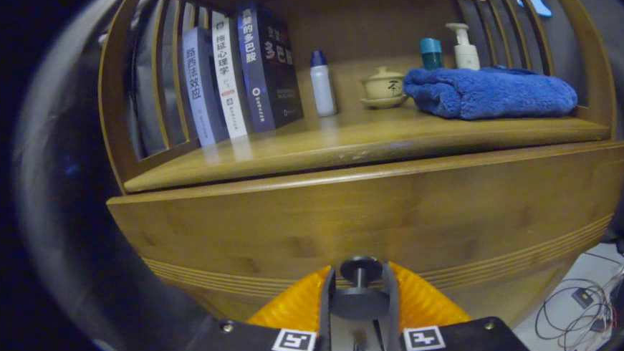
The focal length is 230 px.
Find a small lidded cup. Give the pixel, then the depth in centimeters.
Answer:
(383, 87), 32.9 centimeters

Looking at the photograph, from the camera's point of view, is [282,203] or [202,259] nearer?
[282,203]

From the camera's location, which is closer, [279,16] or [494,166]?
[494,166]

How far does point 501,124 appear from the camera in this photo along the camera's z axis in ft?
0.408

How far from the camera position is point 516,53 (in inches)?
8.18

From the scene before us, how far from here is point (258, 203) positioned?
0.484 ft

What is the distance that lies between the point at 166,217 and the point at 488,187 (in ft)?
0.812

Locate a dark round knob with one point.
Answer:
[360, 287]

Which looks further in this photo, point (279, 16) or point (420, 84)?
point (279, 16)

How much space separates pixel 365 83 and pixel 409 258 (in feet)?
1.045

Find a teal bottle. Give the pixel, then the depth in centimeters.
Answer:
[430, 53], 31.5 centimeters

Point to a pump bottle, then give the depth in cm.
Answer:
(465,47), 29.5 cm

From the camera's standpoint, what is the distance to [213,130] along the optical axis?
34.9 cm

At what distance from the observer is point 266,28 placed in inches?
12.33

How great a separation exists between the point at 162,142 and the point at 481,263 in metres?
0.411

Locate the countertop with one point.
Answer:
(356,140)

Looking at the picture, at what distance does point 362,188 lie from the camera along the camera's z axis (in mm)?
129

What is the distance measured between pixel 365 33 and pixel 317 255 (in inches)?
18.67

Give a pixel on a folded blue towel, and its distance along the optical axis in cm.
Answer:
(491, 92), 13.5 cm

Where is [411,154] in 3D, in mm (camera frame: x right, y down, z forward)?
(55, -14, 122)

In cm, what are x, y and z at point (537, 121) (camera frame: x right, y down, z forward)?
(17.9, -5.5, 11.9)

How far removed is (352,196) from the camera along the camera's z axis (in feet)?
0.435

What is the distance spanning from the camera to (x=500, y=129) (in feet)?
0.364
